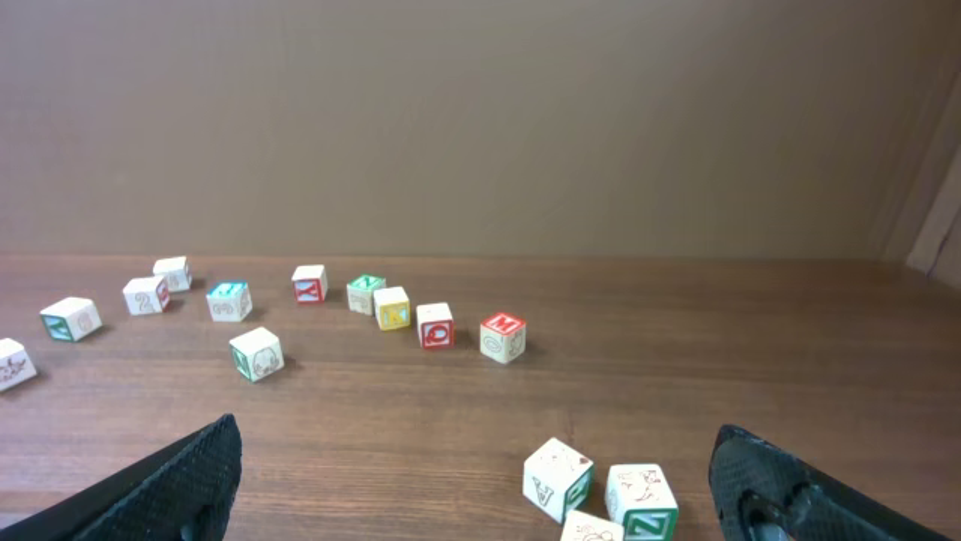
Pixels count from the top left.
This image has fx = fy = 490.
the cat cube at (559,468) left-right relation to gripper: Right.
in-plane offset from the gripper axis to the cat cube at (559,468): Right 5cm and down 16cm.
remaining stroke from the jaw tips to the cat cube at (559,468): 14cm.
